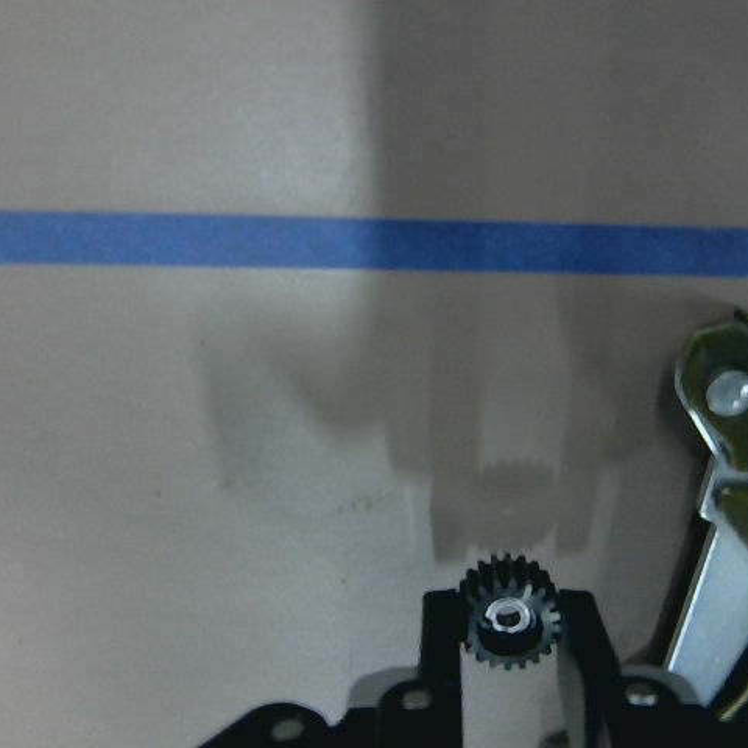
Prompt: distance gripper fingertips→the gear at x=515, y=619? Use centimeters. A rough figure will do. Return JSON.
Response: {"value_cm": 1}

